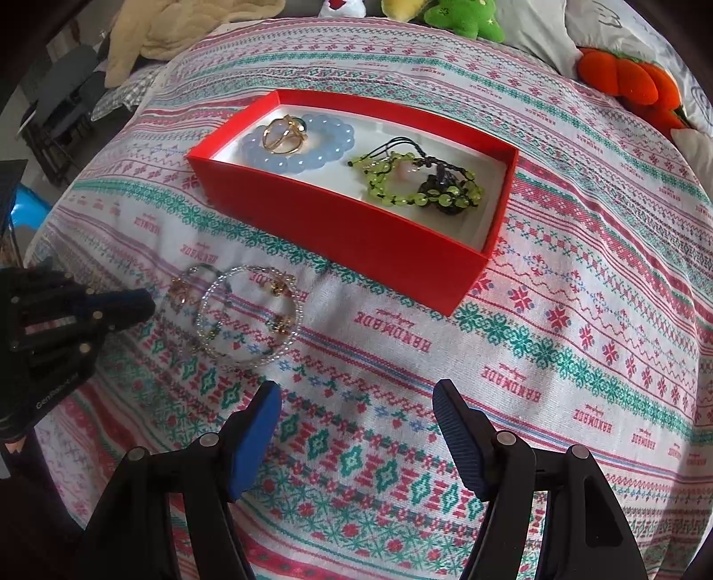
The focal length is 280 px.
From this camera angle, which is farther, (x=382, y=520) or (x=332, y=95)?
(x=332, y=95)

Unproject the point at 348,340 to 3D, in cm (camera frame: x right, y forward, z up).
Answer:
(-0.5, 14.9, -1.5)

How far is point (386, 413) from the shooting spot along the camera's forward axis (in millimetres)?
134

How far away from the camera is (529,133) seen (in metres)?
0.212

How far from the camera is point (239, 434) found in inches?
2.96

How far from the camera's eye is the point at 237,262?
168 millimetres

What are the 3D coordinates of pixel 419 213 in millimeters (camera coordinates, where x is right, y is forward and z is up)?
(31, 131, 50)

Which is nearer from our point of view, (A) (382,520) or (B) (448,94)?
(A) (382,520)

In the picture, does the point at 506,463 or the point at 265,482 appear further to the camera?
the point at 265,482

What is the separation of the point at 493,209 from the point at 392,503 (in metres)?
0.157

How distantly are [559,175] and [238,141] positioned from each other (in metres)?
0.274

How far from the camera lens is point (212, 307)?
0.519 ft

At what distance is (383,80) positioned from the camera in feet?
0.708

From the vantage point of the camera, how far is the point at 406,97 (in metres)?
0.205

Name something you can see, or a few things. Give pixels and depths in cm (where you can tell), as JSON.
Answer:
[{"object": "patterned cloth", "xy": [556, 321], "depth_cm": 14.3}, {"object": "blue bead bracelet", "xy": [329, 147]}, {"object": "beige blanket", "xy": [178, 31]}, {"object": "green bead necklace", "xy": [401, 188]}, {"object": "gold ring", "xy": [280, 132]}, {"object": "open red box", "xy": [348, 232], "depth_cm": 12.9}]

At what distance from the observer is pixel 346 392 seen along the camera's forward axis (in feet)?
0.458

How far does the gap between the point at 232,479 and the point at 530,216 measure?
23.5 cm

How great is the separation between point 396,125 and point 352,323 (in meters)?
0.136
